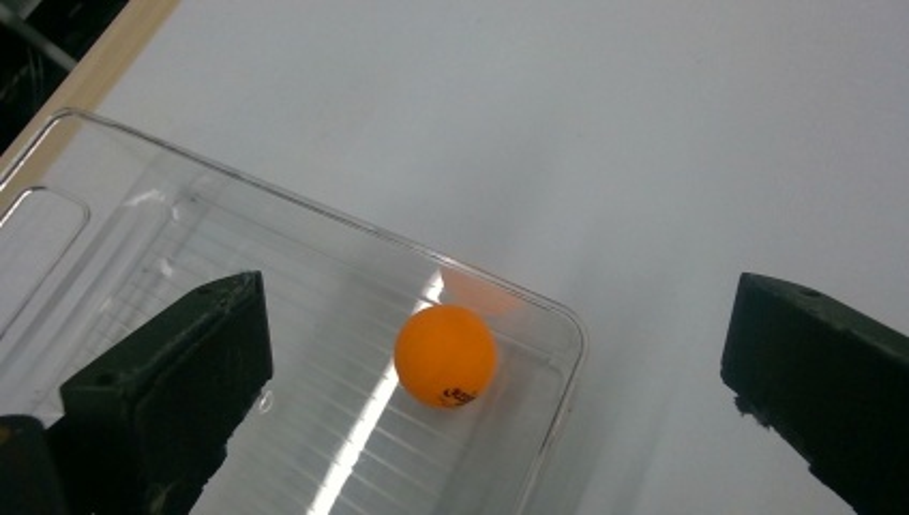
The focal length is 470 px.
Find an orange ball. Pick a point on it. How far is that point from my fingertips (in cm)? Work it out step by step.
Where the fingertips would meet: at (494, 288), depth ≈ 11.4 cm
Orange ball: at (446, 344), depth ≈ 17.3 cm
Ahead = object depth − fingertip depth = 17.3 − 11.4 = 5.9 cm
Right of the fingertips ≈ -1.2 cm
Down from the fingertips ≈ 2.5 cm
Total distance = √(ahead² + right² + down²) = √(5.9² + (-1.2)² + 2.5²) = 6.5 cm
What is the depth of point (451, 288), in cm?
22.5
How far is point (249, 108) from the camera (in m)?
0.30
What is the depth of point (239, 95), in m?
0.31
